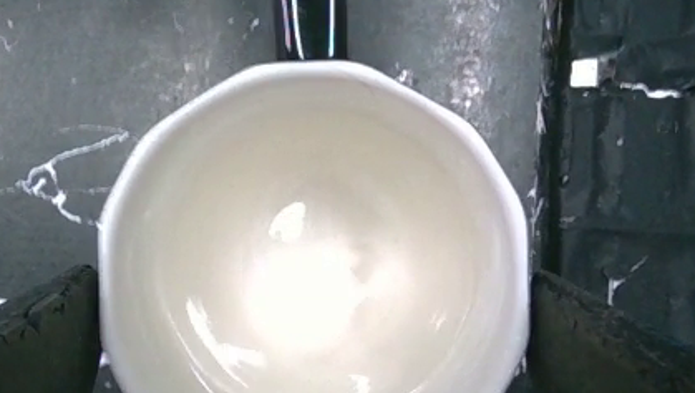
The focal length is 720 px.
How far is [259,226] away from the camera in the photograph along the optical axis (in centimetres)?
14.3

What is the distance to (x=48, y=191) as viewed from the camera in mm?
242

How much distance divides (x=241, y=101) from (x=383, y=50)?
126mm

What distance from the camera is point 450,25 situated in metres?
0.25

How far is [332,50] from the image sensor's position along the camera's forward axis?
0.814 ft

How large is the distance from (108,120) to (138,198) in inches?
4.81

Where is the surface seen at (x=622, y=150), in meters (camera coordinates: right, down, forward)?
(0.097, -0.016, 0.256)

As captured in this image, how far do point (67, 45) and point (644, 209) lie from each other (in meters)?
0.21

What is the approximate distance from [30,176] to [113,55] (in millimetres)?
50

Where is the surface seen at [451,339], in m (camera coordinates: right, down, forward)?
(0.020, 0.027, 0.138)

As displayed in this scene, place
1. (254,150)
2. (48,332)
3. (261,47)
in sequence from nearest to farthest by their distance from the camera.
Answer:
(48,332)
(254,150)
(261,47)

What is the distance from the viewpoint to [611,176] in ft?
0.84

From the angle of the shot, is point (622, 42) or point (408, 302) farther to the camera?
point (622, 42)

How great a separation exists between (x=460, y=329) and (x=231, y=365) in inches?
1.78

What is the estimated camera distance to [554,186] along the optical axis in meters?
0.26

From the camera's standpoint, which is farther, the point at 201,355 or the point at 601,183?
the point at 601,183

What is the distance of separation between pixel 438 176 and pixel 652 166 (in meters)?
0.15

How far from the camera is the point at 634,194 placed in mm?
256

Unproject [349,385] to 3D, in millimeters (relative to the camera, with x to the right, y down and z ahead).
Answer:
(0, 37, 141)

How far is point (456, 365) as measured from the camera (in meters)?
0.14

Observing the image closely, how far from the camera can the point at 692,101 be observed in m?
0.26

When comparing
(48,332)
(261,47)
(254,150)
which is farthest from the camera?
(261,47)

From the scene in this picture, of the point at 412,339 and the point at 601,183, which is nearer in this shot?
the point at 412,339
